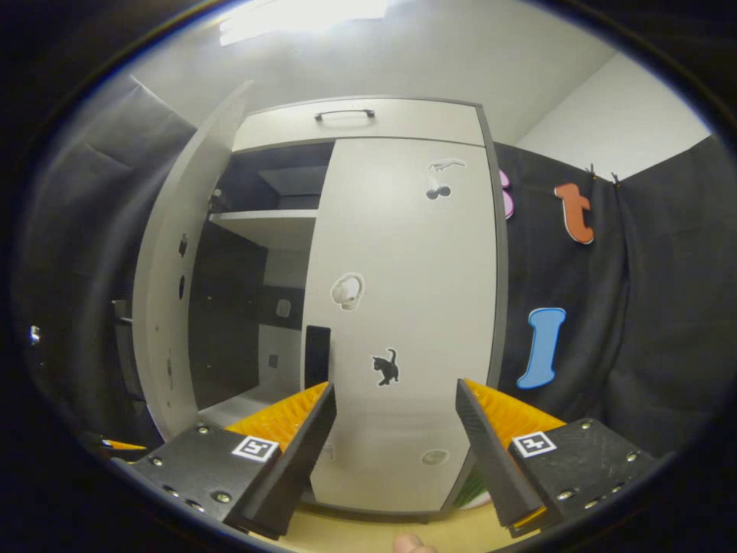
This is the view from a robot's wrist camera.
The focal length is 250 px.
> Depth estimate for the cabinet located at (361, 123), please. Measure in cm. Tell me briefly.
About 37.1 centimetres from the camera.
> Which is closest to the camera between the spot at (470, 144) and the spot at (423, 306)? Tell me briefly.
I'd say the spot at (423, 306).
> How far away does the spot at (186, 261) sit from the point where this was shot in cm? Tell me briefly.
About 32.5 centimetres from the camera.
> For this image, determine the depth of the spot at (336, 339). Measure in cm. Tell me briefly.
I'd estimate 29.4 centimetres.
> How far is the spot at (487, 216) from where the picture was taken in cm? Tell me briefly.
30.4 centimetres, roughly.
